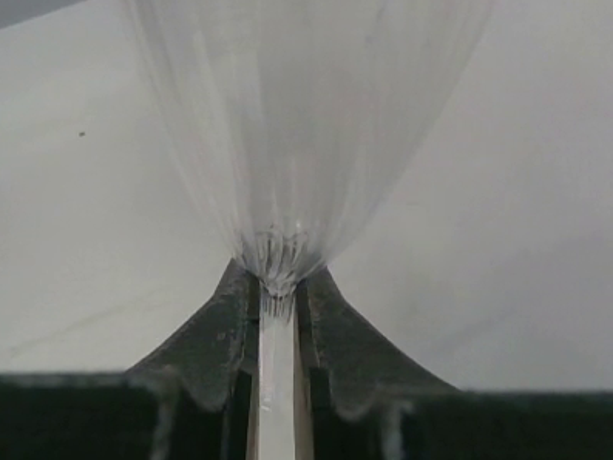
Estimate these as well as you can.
(1) Distance of pixel (152, 328) from the lens?
Solution: ~0.252 m.
(2) distance camera pixel (457, 238)
Solution: ~0.267 m.
(3) How far off is pixel (584, 332) from whoever took this picture?
Solution: ~0.241 m.
(4) What is the distance between the camera and pixel (301, 84)?
Solution: ~0.316 m.
